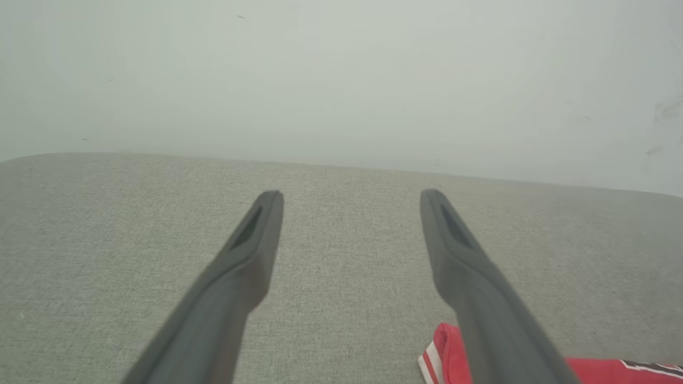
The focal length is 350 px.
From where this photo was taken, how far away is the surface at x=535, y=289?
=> about 312 mm
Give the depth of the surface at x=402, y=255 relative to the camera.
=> about 335 mm
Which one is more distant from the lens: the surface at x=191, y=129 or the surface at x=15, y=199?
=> the surface at x=191, y=129
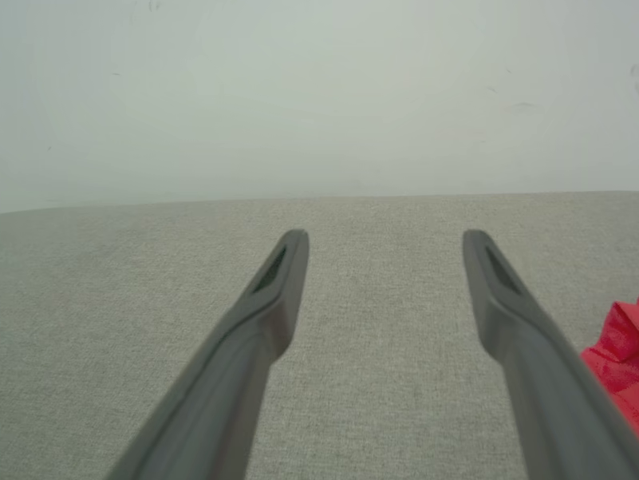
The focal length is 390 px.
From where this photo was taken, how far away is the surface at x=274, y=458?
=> about 239 mm
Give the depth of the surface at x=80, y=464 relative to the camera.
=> about 263 mm
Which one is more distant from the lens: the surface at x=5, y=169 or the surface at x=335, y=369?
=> the surface at x=5, y=169
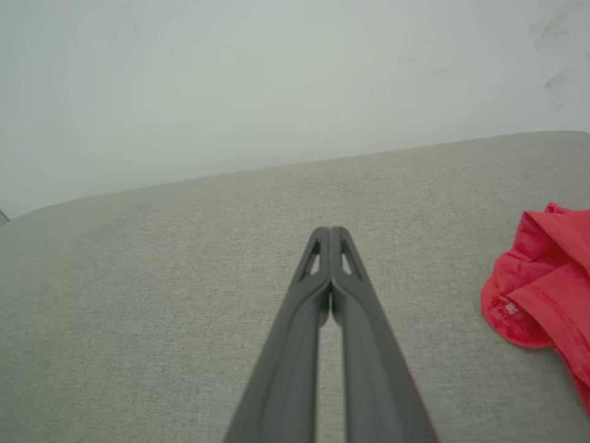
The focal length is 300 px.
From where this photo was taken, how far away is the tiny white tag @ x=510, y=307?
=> about 189 mm
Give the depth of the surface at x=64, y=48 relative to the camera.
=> about 625 mm
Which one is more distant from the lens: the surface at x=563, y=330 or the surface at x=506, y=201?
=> the surface at x=506, y=201
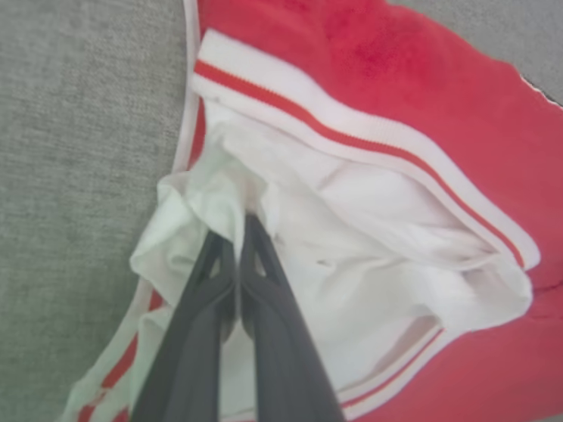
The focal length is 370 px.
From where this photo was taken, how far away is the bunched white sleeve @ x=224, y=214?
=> about 99 mm
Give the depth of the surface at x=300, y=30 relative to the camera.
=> about 115 mm
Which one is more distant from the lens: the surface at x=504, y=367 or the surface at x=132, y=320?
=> the surface at x=504, y=367
